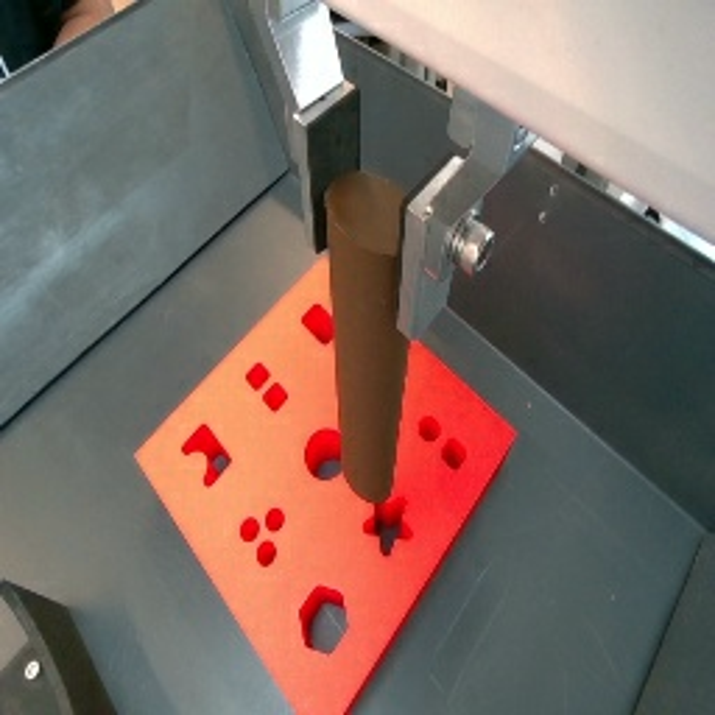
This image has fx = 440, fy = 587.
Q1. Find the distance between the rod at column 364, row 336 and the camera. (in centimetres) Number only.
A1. 15.6

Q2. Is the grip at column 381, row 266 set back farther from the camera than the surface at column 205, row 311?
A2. No

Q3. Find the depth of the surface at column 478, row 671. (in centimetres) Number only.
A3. 33.1

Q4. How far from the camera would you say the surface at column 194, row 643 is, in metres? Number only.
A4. 0.350

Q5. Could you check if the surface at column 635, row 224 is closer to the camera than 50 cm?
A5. Yes

